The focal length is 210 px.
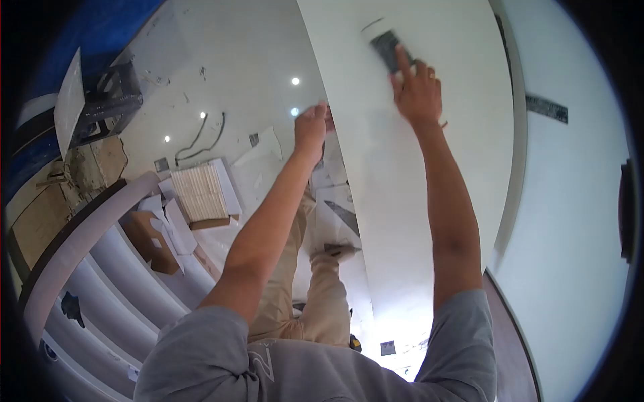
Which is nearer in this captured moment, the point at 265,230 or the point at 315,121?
the point at 265,230

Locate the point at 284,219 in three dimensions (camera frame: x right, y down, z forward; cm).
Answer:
(-5.9, 1.5, 33.0)

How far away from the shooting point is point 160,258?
90.7 centimetres

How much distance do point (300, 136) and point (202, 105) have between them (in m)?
0.74

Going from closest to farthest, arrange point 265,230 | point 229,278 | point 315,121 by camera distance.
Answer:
point 229,278 < point 265,230 < point 315,121

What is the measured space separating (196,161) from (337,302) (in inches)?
35.11

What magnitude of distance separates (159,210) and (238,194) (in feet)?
1.44

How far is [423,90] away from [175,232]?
3.788 feet

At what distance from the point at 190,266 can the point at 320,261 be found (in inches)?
32.40

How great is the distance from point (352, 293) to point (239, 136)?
1.19 meters

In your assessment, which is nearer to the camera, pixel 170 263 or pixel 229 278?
pixel 229 278

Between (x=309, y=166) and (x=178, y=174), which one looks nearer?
(x=309, y=166)

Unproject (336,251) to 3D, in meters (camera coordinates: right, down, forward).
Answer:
(0.082, 0.221, 1.116)

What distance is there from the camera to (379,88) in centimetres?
32.5

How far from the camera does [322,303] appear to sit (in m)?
0.60

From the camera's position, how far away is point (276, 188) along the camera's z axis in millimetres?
329

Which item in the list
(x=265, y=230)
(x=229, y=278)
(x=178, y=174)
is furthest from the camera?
(x=178, y=174)

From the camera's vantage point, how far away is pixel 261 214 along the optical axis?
0.32 metres

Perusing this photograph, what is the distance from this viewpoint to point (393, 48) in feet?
0.87

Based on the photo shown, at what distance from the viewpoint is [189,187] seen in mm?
909

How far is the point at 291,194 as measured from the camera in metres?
0.33

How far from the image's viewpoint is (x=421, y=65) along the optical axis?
0.27 m

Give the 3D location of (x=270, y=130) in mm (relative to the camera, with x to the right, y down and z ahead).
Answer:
(-220, -352, 831)
